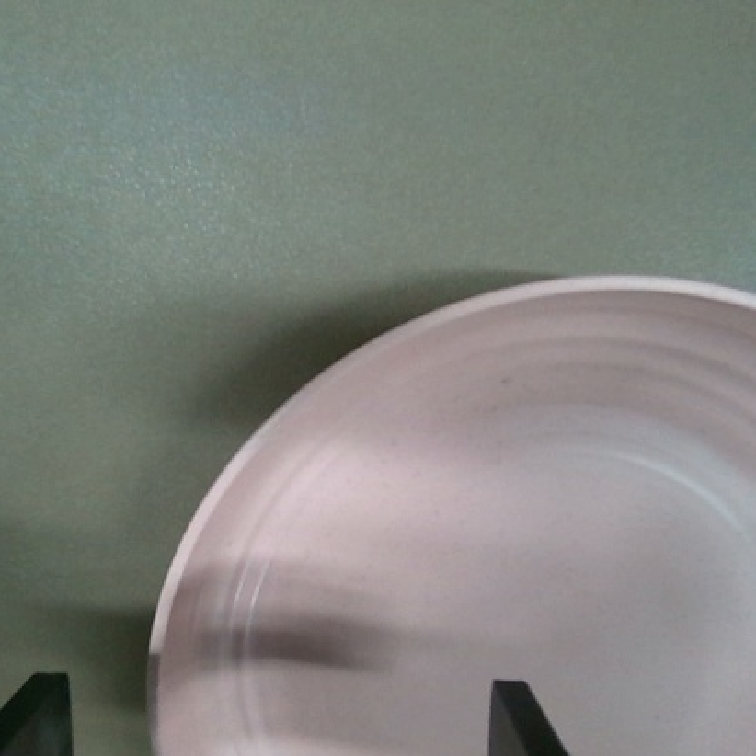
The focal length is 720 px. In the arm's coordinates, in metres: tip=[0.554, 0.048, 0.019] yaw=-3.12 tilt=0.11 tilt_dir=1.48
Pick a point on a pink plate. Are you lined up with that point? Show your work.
Pink plate: at (620, 495)
Going straight down, the gripper lands at: (287, 666)
Offset right in the image ≈ 0.085 m
Offset up in the image ≈ 0.045 m
Image right, in the arm's axes = (cos(yaw), sin(yaw)) = (cos(-3.12), sin(-3.12)) = (-1.000, -0.022)
Image up, in the arm's axes = (-sin(yaw), cos(yaw)) = (0.022, -1.000)
Move = offset right · image right + offset up · image up = 0.085 · (-1.000, -0.022) + 0.045 · (0.022, -1.000) = (-0.084, -0.047) m
Goal = tip + move = (0.554, 0.048) + (-0.084, -0.047) = (0.470, 0.001) m
Distance to move = √((-0.084)² + (-0.047)²) = 0.096 m
Lined up (within 0.02 m)? 0.096 ≥ 0.02, so no
